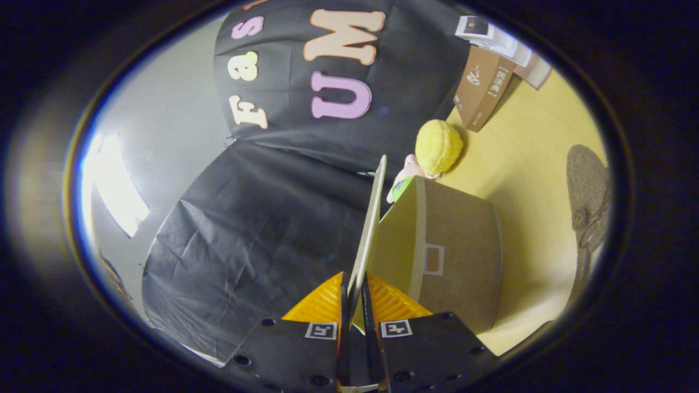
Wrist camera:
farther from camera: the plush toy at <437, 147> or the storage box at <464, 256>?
The plush toy, by depth.
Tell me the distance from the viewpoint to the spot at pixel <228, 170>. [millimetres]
993 millimetres.
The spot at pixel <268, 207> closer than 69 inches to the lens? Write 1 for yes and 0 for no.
1
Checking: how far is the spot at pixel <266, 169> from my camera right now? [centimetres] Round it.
Looks like 103 centimetres.
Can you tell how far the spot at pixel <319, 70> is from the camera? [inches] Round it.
It's about 23 inches away.
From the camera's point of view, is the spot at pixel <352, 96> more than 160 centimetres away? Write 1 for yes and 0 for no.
0
